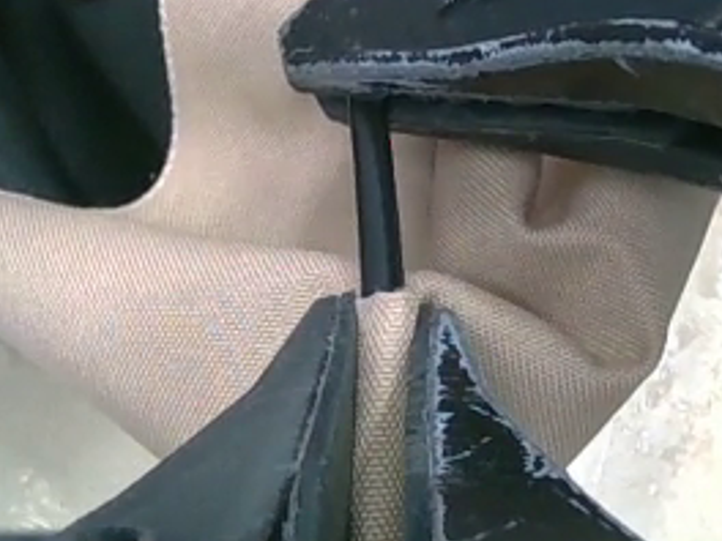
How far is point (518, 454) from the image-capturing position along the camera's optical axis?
92 mm

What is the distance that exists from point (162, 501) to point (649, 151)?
8.1 cm

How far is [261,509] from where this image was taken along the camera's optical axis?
8.2 cm

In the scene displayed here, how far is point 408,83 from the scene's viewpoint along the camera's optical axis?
0.494 ft

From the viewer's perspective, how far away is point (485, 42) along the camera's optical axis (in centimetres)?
13.7

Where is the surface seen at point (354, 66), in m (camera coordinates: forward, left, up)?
(0.156, 0.001, 0.030)

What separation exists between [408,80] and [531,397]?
0.047 metres

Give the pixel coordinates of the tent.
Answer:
[250,263]

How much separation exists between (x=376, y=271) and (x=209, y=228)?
0.046 meters

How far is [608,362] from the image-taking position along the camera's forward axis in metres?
0.154

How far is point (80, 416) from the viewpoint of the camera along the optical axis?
0.370 meters

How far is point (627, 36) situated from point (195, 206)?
9.2 centimetres

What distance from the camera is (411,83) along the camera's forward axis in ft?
0.494

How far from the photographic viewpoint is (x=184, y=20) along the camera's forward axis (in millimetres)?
192

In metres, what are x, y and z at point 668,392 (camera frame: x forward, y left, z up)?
(0.424, -0.123, -0.048)

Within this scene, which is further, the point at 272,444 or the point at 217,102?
the point at 217,102
